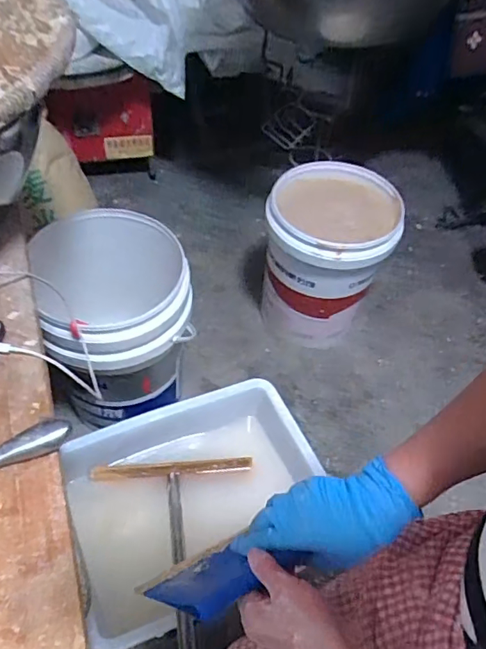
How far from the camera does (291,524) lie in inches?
16.83

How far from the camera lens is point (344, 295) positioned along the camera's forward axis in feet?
4.03

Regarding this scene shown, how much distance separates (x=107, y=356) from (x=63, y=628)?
526 millimetres

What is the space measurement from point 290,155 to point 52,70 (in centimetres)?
105.8

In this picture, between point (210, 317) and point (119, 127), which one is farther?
point (119, 127)

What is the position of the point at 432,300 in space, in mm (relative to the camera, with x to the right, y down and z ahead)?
(544, -47, 1515)

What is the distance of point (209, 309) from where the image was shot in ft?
4.76

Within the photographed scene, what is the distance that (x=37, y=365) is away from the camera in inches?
22.93

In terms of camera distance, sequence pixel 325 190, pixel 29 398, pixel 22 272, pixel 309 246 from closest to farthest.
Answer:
pixel 29 398, pixel 22 272, pixel 309 246, pixel 325 190

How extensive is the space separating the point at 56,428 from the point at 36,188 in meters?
1.03

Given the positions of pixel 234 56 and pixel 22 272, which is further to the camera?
pixel 234 56

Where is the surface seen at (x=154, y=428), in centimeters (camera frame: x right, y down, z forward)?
(-13.1, 15.8, 70.3)

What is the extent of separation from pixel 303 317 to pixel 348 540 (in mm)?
979

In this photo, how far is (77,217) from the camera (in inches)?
39.23

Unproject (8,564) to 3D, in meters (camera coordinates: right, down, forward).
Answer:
(-0.224, 0.228, 0.425)

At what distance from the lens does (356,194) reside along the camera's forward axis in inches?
49.77

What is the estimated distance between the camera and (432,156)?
1866 mm

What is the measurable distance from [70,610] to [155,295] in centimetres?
78.6

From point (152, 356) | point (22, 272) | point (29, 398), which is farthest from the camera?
point (152, 356)

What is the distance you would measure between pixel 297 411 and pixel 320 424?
6.6cm

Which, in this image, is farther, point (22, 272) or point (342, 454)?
point (342, 454)

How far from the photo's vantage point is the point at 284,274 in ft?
4.05

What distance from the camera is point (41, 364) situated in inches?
22.96
